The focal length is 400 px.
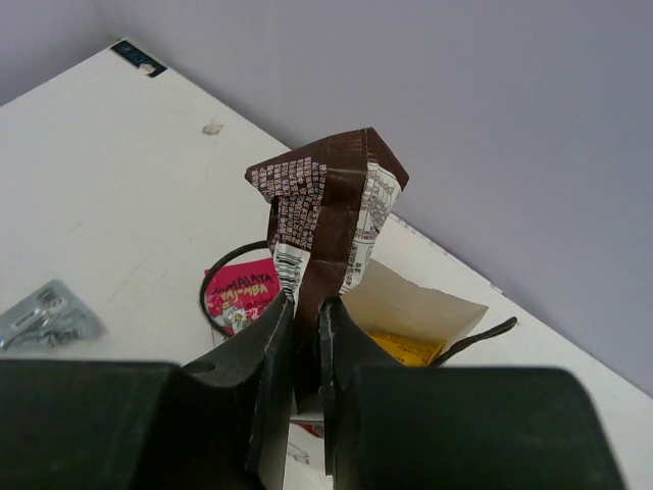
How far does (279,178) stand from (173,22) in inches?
23.44

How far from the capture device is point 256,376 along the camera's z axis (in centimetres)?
6.9

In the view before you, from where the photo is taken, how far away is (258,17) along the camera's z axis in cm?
46.9

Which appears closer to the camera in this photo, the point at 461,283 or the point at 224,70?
the point at 461,283

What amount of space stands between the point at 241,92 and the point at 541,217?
448 millimetres

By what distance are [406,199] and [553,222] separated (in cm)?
18.2

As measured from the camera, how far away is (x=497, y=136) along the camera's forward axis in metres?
0.37

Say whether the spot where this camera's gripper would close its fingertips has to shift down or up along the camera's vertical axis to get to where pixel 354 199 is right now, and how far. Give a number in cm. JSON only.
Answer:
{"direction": "up", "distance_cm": 3.2}

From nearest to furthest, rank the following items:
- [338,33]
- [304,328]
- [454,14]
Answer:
[304,328]
[454,14]
[338,33]

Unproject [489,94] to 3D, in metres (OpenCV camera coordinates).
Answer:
(0.143, -0.138, 0.350)

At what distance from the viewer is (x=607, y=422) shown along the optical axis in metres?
0.45

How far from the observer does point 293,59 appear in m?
0.48

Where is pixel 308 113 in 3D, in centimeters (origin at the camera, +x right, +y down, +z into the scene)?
(-2.4, -18.4, 53.5)

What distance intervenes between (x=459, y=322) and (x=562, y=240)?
18.2 centimetres

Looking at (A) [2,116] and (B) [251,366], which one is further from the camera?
(A) [2,116]

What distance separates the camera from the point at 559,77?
0.30 meters

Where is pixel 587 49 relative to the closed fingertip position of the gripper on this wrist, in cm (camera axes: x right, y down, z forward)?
(19.0, -15.9, 13.0)

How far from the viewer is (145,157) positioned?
1.888ft

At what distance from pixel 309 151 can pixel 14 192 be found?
585 mm

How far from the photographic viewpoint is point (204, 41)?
0.57 meters

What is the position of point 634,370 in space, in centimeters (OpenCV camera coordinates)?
(35.7, 13.8, 45.9)

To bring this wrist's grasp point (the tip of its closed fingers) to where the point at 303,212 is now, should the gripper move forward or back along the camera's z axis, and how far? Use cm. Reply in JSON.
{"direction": "back", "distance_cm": 2.6}

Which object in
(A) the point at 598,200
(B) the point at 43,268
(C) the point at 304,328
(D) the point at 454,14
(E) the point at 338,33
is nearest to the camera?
(C) the point at 304,328

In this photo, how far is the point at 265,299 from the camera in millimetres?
474

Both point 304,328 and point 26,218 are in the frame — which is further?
point 26,218

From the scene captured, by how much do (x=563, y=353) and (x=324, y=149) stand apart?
0.49 metres

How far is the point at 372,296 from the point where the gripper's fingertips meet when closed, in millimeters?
176
